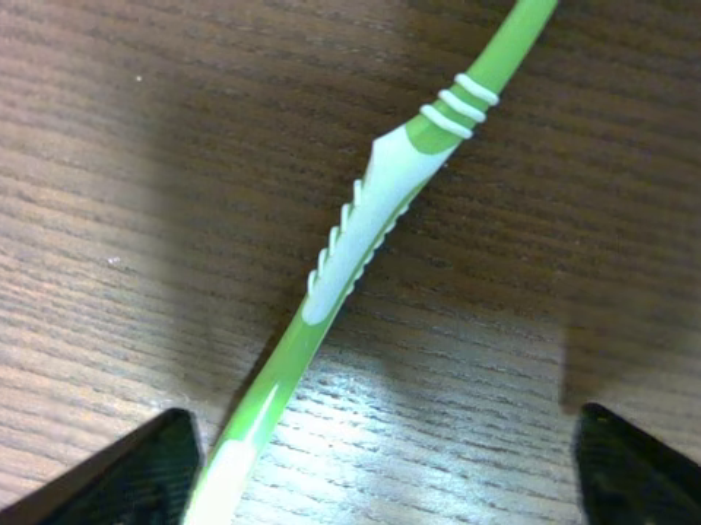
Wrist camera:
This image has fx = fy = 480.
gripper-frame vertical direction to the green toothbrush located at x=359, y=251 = up
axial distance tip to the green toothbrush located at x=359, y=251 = 1 centimetre
